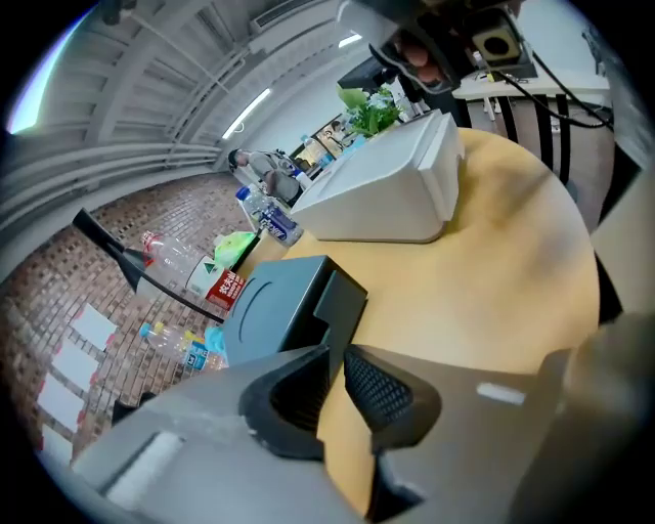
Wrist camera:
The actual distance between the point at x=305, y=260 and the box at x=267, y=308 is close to 2.5 inches.
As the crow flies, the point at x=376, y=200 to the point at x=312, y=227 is 6.5 inches.
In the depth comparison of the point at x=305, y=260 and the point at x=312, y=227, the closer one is the point at x=305, y=260.
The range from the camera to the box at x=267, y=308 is 5.9 inches.
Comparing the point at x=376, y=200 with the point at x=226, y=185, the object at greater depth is the point at x=226, y=185.
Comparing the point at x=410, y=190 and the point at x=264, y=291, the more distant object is the point at x=264, y=291.
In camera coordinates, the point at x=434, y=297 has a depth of 4.2 inches.
